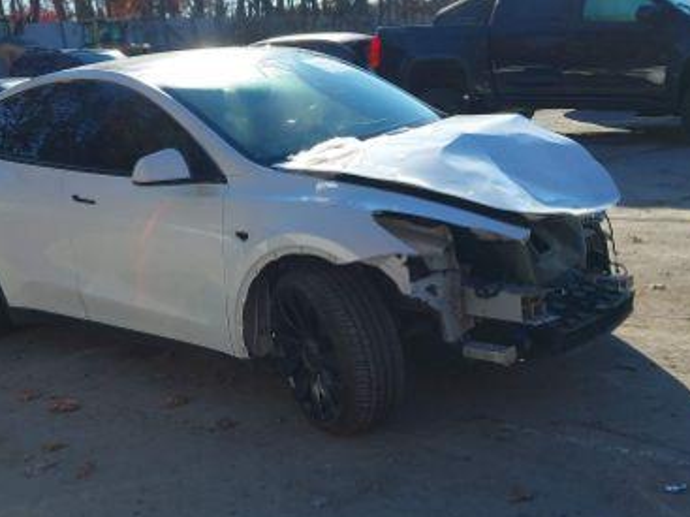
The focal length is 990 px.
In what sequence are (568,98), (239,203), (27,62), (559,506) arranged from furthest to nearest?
(27,62) > (568,98) > (239,203) > (559,506)

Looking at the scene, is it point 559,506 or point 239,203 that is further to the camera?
point 239,203

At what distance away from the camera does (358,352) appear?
13.7 ft

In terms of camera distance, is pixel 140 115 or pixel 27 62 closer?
pixel 140 115

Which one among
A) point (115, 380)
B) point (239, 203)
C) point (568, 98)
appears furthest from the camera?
point (568, 98)

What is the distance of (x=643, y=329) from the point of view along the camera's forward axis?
5649mm

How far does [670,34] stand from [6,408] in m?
8.68

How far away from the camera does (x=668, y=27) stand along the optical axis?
11172 mm

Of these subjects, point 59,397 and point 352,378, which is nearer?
point 352,378

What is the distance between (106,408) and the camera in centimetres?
504

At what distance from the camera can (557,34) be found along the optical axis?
39.0 ft

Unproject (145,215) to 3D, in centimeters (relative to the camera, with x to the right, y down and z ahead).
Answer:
(-99, -21, 487)

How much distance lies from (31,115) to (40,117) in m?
0.11

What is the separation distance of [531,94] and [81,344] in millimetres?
7684

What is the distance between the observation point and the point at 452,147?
452 centimetres

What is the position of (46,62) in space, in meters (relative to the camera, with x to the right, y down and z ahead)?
(-7.82, -5.12, 25.37)

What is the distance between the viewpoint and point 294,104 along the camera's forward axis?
516 centimetres

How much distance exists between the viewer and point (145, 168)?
4.54 meters

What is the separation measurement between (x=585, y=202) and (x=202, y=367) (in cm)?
232

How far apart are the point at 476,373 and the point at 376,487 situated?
130cm

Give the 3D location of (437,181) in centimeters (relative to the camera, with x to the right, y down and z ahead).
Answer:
(38, -32, 420)

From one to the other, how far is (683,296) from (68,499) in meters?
3.91

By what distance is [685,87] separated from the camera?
11313mm
